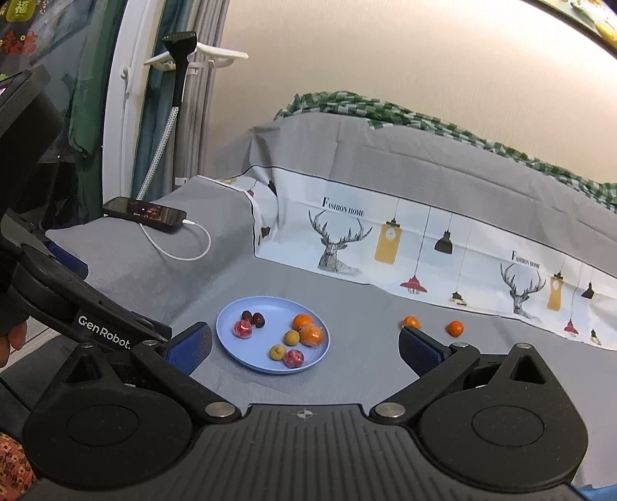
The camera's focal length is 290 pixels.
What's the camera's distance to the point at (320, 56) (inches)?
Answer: 35.6 inches
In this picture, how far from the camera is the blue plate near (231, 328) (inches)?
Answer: 19.6 inches
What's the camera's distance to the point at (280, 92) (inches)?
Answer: 39.3 inches
